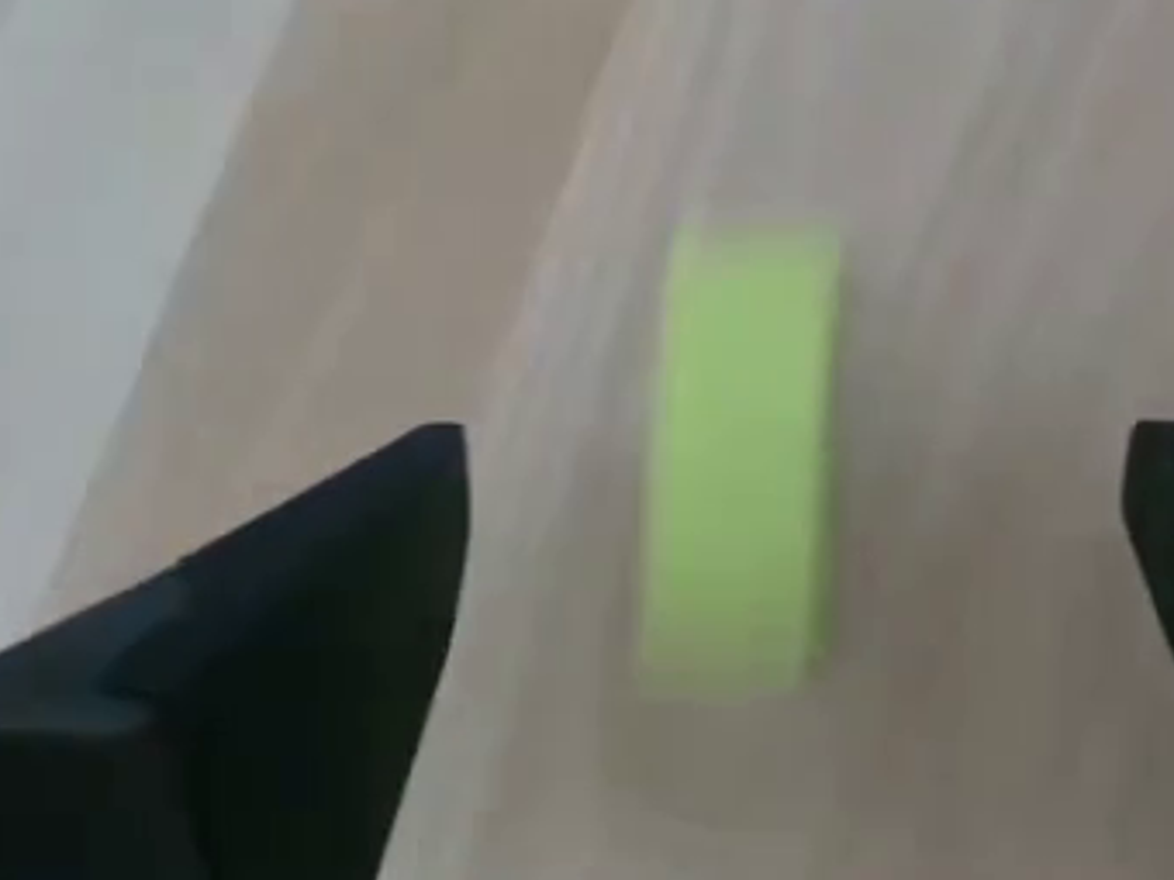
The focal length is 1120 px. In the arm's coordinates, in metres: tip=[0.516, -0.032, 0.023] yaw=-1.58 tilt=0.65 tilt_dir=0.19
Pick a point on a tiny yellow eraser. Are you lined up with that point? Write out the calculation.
Tiny yellow eraser: pixel (751, 295)
Where the gripper would land if it went straight down: (817, 497)
Error right in the picture ≈ -0.007 m
Error up in the picture ≈ 0.024 m
Picture right, in the arm's axes = (cos(yaw), sin(yaw)) = (cos(-1.58), sin(-1.58)) = (-0.009, -1.000)
Picture up, in the arm's axes = (-sin(yaw), cos(yaw)) = (1.000, -0.009)
Move = error right · picture right + error up · picture up = -0.007 · (-0.009, -1.000) + 0.024 · (1.000, -0.009) = (0.024, 0.007) m
Target = tip + move = (0.516, -0.032) + (0.024, 0.007) = (0.540, -0.025) m
Distance to move = √(0.024² + 0.007²) = 0.025 m
Lined up (within 0.02 m)? 0.025 ≥ 0.02, so no
